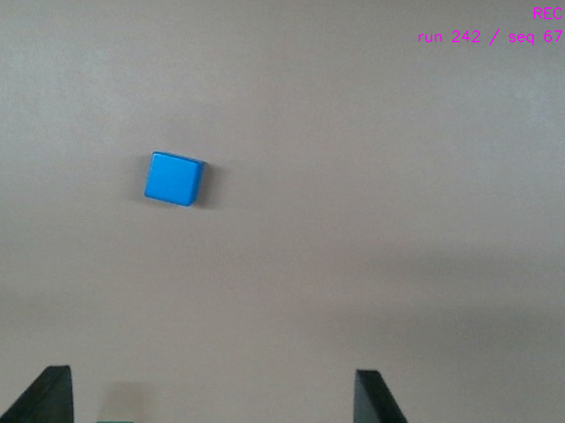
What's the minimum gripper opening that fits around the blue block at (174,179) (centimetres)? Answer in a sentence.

My estimate is 5.9 centimeters.

